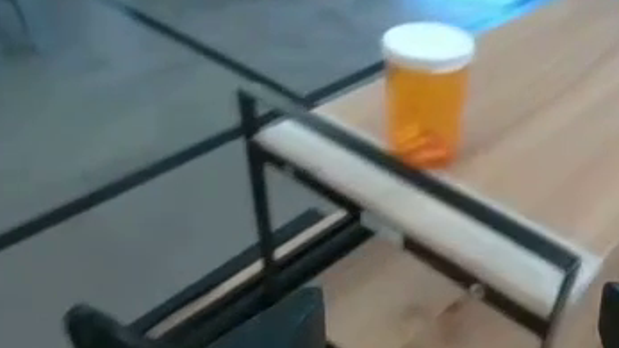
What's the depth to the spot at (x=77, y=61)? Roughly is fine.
Around 2.8 m.

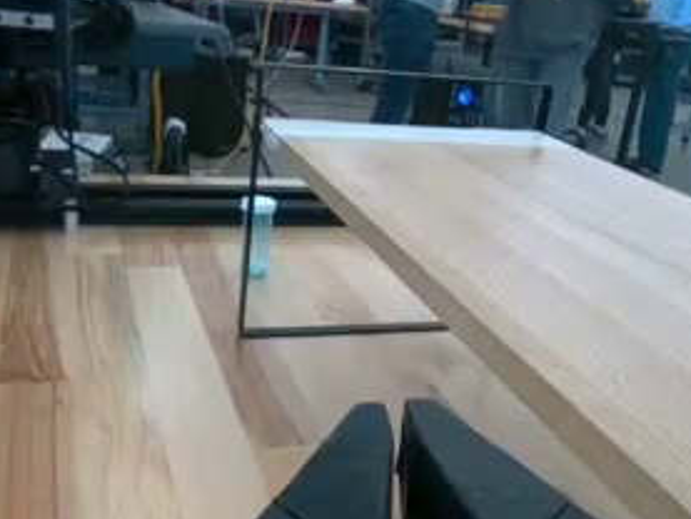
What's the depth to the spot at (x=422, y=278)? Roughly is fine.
Around 0.3 m.

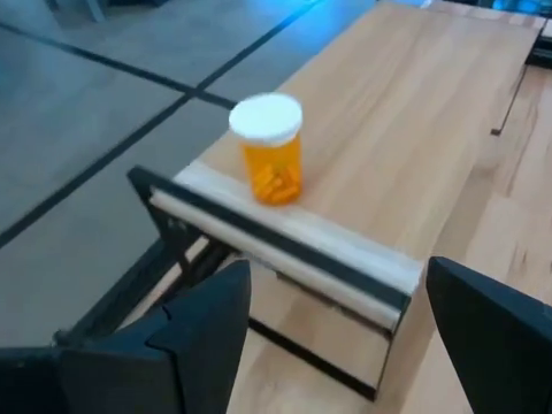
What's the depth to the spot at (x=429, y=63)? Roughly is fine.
Around 0.4 m.

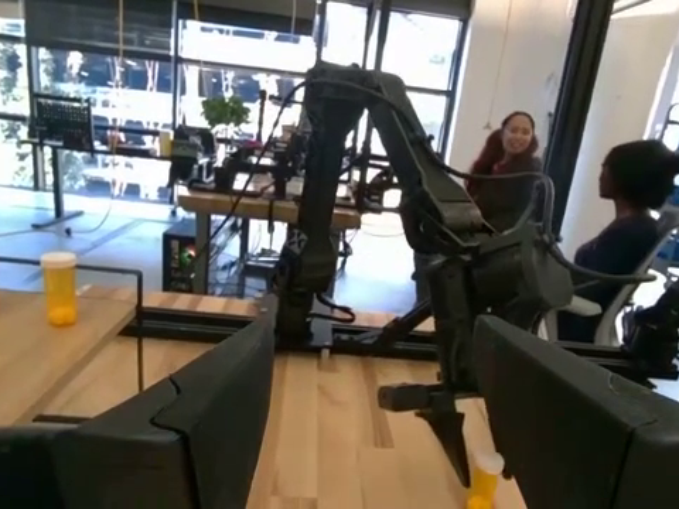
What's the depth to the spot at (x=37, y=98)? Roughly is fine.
Around 3.6 m.

